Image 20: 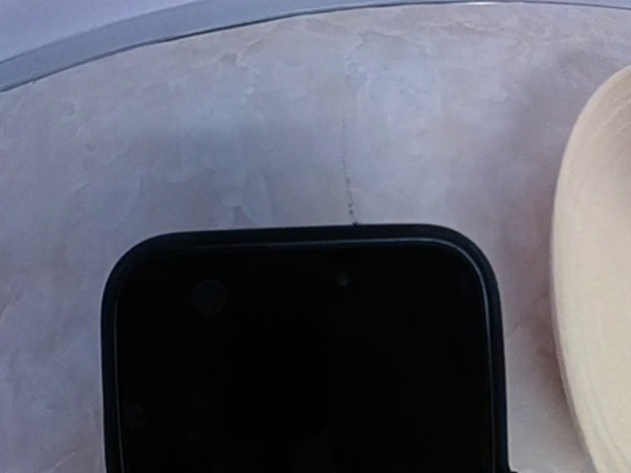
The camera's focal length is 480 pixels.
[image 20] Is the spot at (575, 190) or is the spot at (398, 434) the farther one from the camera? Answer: Measured from the camera, the farther of the spot at (575, 190) and the spot at (398, 434) is the spot at (575, 190).
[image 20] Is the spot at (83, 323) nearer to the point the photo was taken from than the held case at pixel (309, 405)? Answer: Nope.
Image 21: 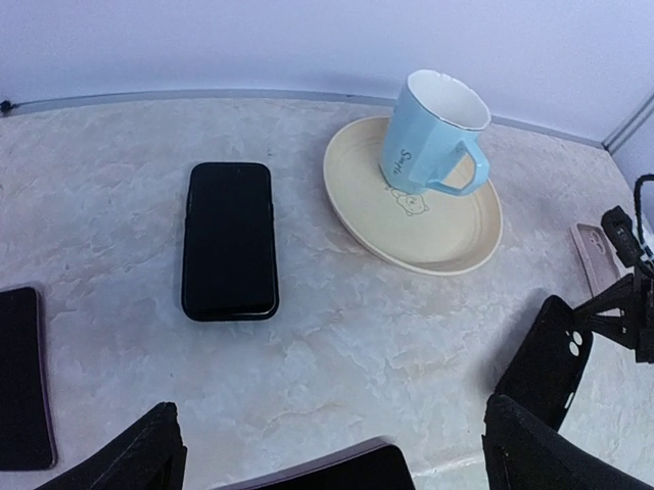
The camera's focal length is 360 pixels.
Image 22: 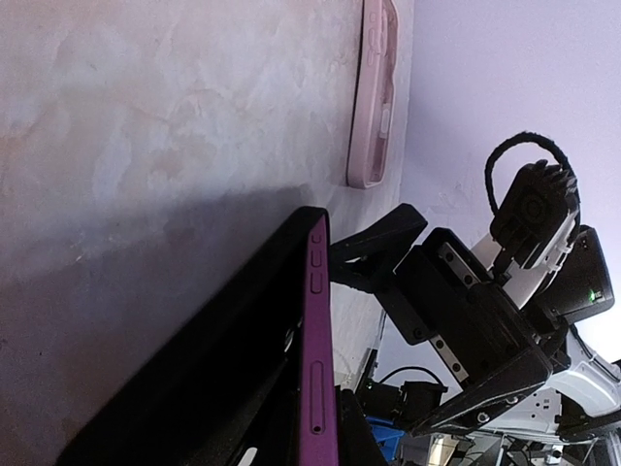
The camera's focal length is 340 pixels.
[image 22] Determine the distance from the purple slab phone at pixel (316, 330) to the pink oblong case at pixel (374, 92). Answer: The segment joining the purple slab phone at pixel (316, 330) and the pink oblong case at pixel (374, 92) has a length of 16.6 cm.
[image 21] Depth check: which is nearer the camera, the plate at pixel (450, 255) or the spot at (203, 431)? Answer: Looking at the plate at pixel (450, 255) and the spot at (203, 431), what sits nearer the lens is the spot at (203, 431).
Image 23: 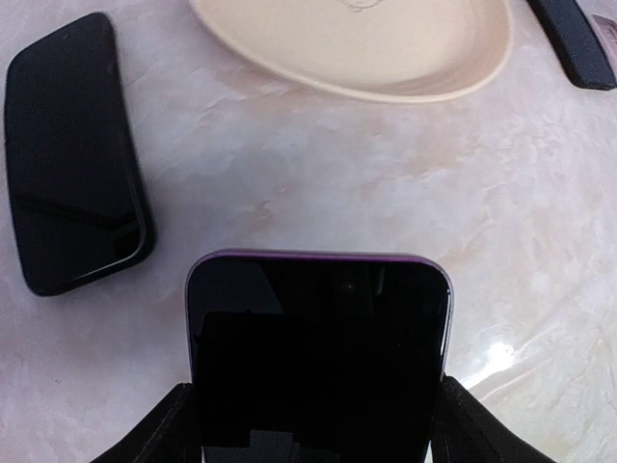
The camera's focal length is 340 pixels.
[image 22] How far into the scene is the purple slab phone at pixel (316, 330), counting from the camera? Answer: Measured from the camera, the purple slab phone at pixel (316, 330) is 8.4 cm away.
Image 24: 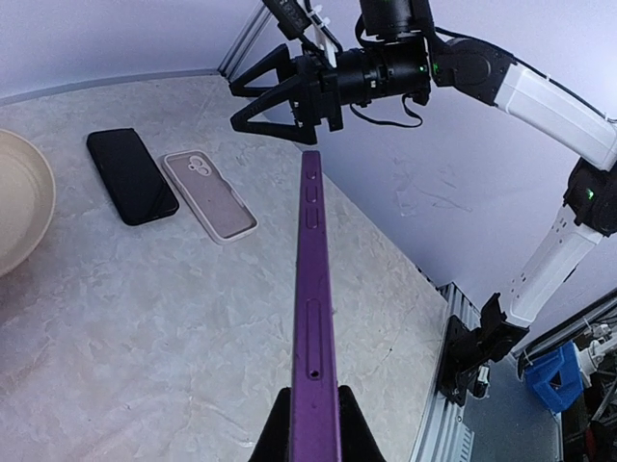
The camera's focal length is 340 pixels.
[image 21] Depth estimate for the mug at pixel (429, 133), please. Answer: From the lens, the mug at pixel (429, 133) is about 28.2 cm away.
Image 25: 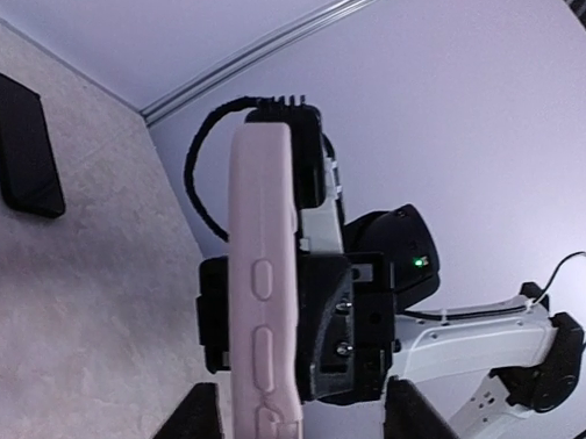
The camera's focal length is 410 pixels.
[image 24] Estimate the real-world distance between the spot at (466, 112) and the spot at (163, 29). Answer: The Euclidean distance from the spot at (466, 112) to the spot at (163, 29) measures 58.2 cm.
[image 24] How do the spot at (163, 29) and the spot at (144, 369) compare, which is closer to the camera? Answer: Weighing the spot at (163, 29) against the spot at (144, 369) for camera distance, the nearer is the spot at (144, 369).
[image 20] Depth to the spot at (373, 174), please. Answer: By my estimate, the spot at (373, 174) is 15.8 cm from the camera.
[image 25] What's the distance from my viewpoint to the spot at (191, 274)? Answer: Along the camera's viewing axis, the spot at (191, 274) is 59.6 cm out.
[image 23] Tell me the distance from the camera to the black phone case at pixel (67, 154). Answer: The black phone case at pixel (67, 154) has a depth from the camera of 13.2 cm.
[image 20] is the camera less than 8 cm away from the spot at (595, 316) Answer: Nope.
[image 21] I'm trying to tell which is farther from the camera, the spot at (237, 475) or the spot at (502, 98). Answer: Seen from the camera, of the spot at (237, 475) and the spot at (502, 98) the further one is the spot at (502, 98).
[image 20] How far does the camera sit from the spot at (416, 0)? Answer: Relative to the camera, the spot at (416, 0) sits at a depth of 19.7 cm.
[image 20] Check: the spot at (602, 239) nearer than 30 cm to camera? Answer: Yep.
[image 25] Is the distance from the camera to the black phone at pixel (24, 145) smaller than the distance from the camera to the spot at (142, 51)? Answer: Yep.
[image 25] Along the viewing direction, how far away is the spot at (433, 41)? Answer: The spot at (433, 41) is at a depth of 73.8 cm.
